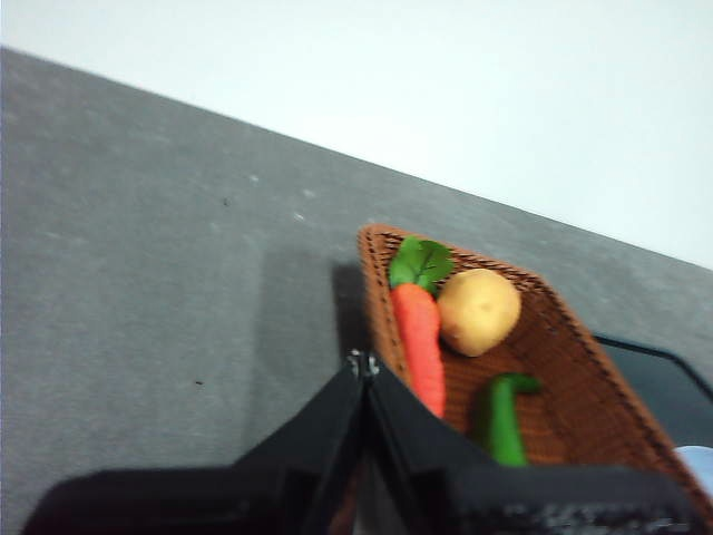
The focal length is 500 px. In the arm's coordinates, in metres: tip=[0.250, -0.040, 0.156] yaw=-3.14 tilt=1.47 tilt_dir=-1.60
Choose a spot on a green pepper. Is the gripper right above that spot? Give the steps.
Green pepper: at (501, 419)
Spot straight below the gripper: below the picture
Gap right in the picture ~ 0.128 m
Gap up in the picture ~ 0.129 m
Picture right, in the arm's axes = (cos(yaw), sin(yaw)) = (cos(-3.14), sin(-3.14)) = (-1.000, -0.002)
Picture up, in the arm's axes = (-sin(yaw), cos(yaw)) = (0.002, -1.000)
Move = gap right * picture right + gap up * picture up = 0.128 * (-1.000, -0.002) + 0.129 * (0.002, -1.000) = (-0.128, -0.129) m
New position = tip + move = (0.250, -0.040) + (-0.128, -0.129) = (0.122, -0.169) m
Distance to move = sqrt((-0.128)**2 + (-0.129)**2) = 0.182 m
Lined up (within 0.02 m)? 0.182 >= 0.02, so no
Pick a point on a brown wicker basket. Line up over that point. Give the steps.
Brown wicker basket: at (579, 378)
Spot straight below the gripper: below the picture
Gap right in the picture ~ 0.209 m
Gap up in the picture ~ 0.199 m
Picture right, in the arm's axes = (cos(yaw), sin(yaw)) = (cos(-3.14), sin(-3.14)) = (-1.000, -0.002)
Picture up, in the arm's axes = (-sin(yaw), cos(yaw)) = (0.002, -1.000)
Move = gap right * picture right + gap up * picture up = 0.209 * (-1.000, -0.002) + 0.199 * (0.002, -1.000) = (-0.209, -0.199) m
New position = tip + move = (0.250, -0.040) + (-0.209, -0.199) = (0.041, -0.239) m
Distance to move = sqrt((-0.209)**2 + (-0.199)**2) = 0.289 m
Lined up before the move (within 0.02 m)? 0.289 >= 0.02, so no
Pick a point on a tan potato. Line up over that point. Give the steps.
Tan potato: at (478, 311)
Spot straight below the gripper: below the picture
Gap right in the picture ~ 0.118 m
Gap up in the picture ~ 0.213 m
Picture right, in the arm's axes = (cos(yaw), sin(yaw)) = (cos(-3.14), sin(-3.14)) = (-1.000, -0.002)
Picture up, in the arm's axes = (-sin(yaw), cos(yaw)) = (0.002, -1.000)
Move = gap right * picture right + gap up * picture up = 0.118 * (-1.000, -0.002) + 0.213 * (0.002, -1.000) = (-0.118, -0.213) m
New position = tip + move = (0.250, -0.040) + (-0.118, -0.213) = (0.132, -0.253) m
Distance to move = sqrt((-0.118)**2 + (-0.213)**2) = 0.244 m
Lined up before the move (within 0.02 m)? 0.244 >= 0.02, so no
